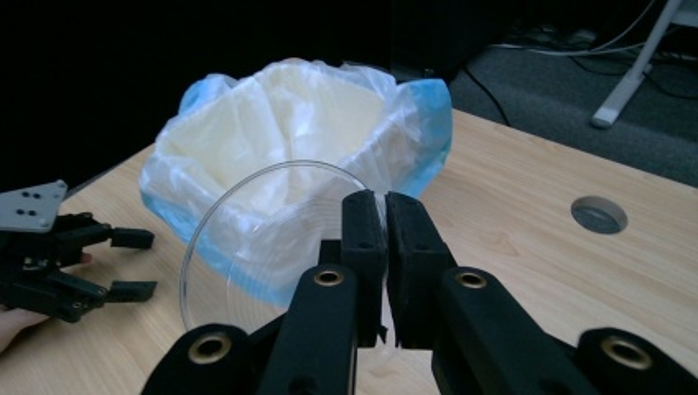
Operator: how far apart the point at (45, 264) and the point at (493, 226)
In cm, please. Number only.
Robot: 41.8
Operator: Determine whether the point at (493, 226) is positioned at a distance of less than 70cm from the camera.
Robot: Yes
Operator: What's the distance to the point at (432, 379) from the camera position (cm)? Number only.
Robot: 28.0
